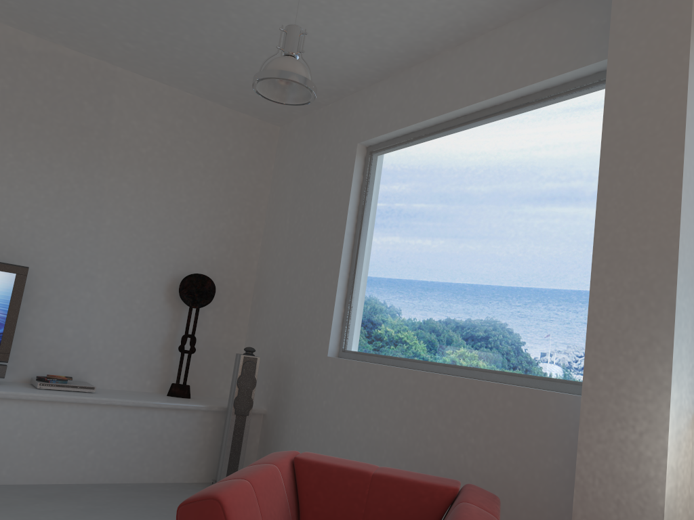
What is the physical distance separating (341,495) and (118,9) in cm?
377

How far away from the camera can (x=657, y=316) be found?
100 inches

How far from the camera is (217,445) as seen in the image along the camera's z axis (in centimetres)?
520

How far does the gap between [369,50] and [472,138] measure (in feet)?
3.53

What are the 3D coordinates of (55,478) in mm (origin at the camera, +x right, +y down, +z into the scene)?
(-2159, 1621, 4457)

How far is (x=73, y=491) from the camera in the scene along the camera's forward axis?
4.32 metres

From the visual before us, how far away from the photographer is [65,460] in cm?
450

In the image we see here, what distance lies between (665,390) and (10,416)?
165 inches

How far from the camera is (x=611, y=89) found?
9.70 feet

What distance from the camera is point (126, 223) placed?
5418 millimetres

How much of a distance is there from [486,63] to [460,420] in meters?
2.33

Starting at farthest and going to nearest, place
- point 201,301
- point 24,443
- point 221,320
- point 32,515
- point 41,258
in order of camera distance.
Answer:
1. point 221,320
2. point 201,301
3. point 41,258
4. point 24,443
5. point 32,515

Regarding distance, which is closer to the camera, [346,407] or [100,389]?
[346,407]

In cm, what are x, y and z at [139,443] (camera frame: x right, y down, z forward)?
(-166, 147, 482)

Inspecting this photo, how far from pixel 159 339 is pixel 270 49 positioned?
2767 millimetres

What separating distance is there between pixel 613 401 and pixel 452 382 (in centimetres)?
118

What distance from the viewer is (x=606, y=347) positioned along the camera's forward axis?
107 inches

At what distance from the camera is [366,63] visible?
4724mm

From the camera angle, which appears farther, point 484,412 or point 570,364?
point 484,412

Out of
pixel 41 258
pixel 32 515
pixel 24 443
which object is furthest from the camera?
pixel 41 258

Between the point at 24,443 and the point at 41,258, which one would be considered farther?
the point at 41,258

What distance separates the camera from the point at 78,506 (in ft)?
13.1

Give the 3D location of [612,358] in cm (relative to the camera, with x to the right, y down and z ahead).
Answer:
(118, 44, 268)
